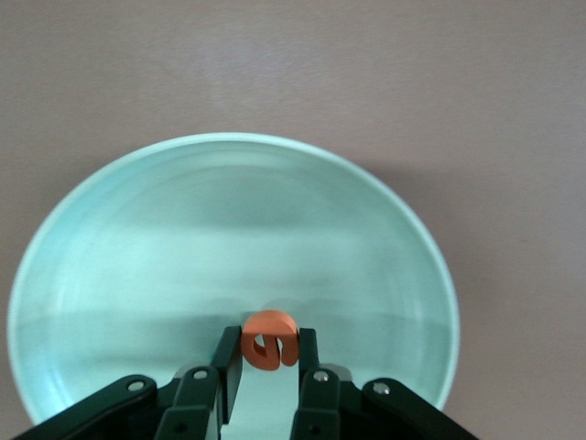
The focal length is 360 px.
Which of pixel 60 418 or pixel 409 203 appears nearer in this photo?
pixel 60 418

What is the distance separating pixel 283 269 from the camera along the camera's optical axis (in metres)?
0.171

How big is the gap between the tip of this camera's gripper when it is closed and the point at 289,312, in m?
0.021

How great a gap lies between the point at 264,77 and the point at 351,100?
0.040 m

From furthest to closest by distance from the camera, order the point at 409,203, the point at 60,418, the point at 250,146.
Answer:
1. the point at 409,203
2. the point at 250,146
3. the point at 60,418

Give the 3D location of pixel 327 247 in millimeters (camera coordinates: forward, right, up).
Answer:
(169, 15, -13)

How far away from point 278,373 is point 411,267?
8.8 centimetres

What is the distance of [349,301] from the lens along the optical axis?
175 mm

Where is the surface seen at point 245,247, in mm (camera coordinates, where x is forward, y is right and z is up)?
(168, -23, -12)

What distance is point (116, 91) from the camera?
155 mm

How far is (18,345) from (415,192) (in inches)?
7.54

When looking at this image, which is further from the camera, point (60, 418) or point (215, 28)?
point (215, 28)

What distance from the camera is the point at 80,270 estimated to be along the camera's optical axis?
160 mm

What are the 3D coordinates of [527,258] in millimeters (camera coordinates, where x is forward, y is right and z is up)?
(177, 117, -19)

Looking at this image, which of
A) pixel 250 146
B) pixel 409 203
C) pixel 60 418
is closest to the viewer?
pixel 60 418

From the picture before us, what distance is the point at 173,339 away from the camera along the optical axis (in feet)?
0.584

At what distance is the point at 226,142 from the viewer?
0.141 m

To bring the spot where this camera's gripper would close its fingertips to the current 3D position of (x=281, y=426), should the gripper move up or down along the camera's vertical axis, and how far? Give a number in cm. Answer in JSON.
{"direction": "down", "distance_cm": 5.2}

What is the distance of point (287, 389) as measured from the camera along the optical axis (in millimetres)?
186

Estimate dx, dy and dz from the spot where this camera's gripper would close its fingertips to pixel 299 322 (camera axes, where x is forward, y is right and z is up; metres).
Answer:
(0.013, 0.013, 0.009)

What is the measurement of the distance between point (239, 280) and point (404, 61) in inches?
4.92

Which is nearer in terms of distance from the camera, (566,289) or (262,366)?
(262,366)

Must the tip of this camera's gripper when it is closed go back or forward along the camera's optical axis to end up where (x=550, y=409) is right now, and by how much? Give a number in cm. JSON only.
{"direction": "forward", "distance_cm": 3.3}

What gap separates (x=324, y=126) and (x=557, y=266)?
0.138 m

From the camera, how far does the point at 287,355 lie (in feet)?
0.493

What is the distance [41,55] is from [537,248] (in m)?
0.247

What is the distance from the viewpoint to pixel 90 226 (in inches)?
5.94
